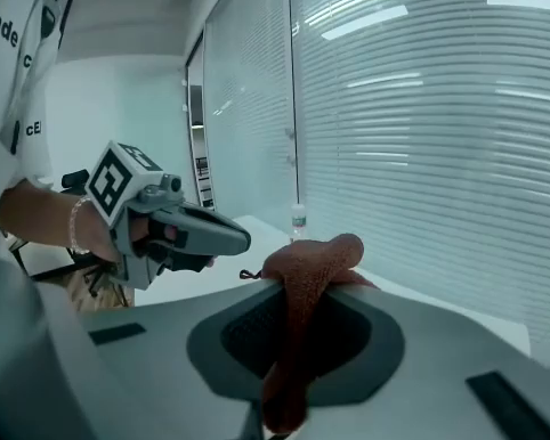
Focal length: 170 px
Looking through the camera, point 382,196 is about 0.370 m away.
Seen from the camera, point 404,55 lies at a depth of 0.193 m.
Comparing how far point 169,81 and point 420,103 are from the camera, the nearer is point 420,103.
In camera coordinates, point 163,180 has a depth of 0.195 m.
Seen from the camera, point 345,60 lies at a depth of 0.299 m.
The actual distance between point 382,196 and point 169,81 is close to 2.286 m.
